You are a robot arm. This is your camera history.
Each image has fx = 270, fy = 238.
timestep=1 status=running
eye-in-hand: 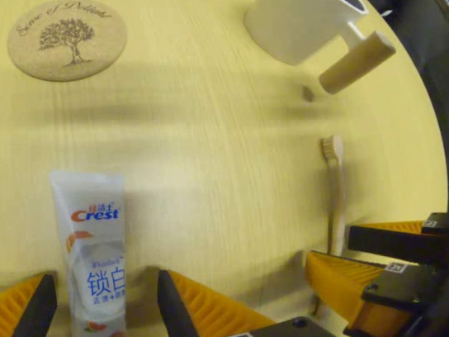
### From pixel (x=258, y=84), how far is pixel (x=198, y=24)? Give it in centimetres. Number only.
7.9

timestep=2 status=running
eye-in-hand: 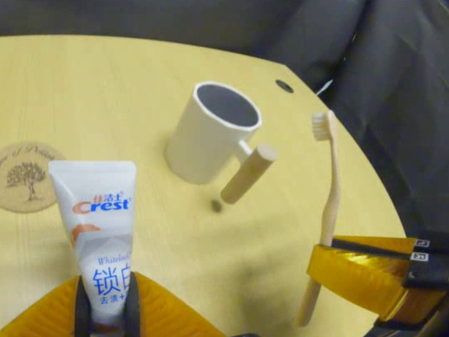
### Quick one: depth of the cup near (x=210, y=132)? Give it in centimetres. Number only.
25.3

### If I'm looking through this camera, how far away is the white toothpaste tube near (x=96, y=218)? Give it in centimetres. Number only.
8.6

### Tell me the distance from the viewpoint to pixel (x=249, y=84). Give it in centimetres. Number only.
55.5

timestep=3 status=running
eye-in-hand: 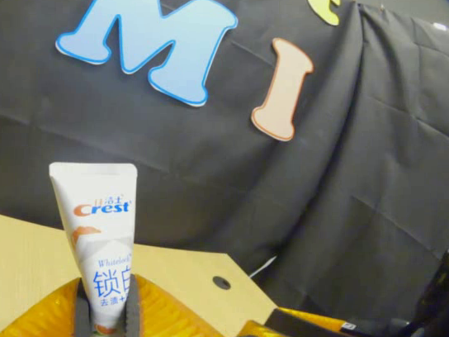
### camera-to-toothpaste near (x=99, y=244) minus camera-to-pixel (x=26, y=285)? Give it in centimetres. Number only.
-20.4

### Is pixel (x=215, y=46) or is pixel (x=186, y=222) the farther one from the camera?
pixel (x=186, y=222)

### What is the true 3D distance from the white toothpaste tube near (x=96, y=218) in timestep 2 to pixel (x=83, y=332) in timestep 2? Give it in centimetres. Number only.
5.3

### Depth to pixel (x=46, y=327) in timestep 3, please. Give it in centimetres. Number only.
6.9

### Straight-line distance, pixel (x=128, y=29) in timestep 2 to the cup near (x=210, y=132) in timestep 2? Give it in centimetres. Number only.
42.5

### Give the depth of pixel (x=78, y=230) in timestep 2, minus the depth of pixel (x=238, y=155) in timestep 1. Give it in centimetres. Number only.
-11.0

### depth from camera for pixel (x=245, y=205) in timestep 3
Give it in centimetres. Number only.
93.2

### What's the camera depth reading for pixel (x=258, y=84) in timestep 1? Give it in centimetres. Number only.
21.4

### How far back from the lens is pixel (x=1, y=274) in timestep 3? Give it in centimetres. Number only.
27.4

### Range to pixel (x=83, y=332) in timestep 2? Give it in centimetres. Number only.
7.1

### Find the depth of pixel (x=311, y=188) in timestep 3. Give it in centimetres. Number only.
106.2

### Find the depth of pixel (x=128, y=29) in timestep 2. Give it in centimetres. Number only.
48.7

